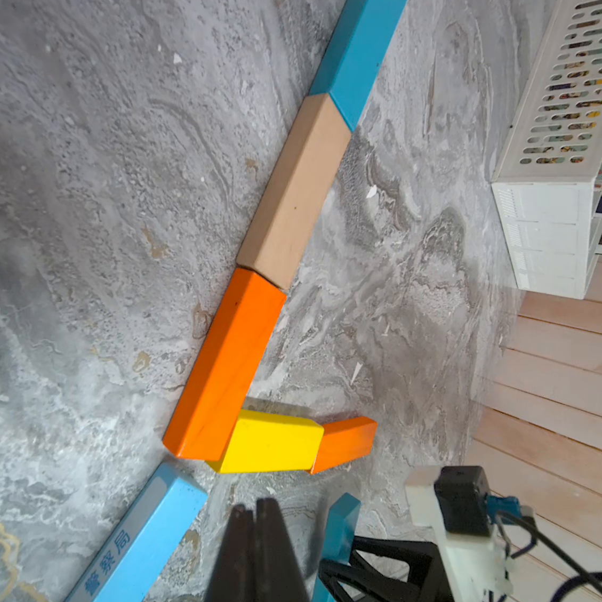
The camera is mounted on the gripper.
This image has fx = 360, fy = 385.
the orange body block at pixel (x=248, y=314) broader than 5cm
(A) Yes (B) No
(B)
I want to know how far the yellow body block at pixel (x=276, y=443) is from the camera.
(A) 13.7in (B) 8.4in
(B)
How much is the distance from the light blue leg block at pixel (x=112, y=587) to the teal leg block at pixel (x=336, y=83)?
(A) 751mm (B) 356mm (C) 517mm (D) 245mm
(D)
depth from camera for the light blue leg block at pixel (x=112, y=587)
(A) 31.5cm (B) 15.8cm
(B)
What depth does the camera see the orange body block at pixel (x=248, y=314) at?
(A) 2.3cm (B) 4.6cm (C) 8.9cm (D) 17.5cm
(D)
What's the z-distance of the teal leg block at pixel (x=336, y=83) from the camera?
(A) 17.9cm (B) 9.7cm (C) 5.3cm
(A)
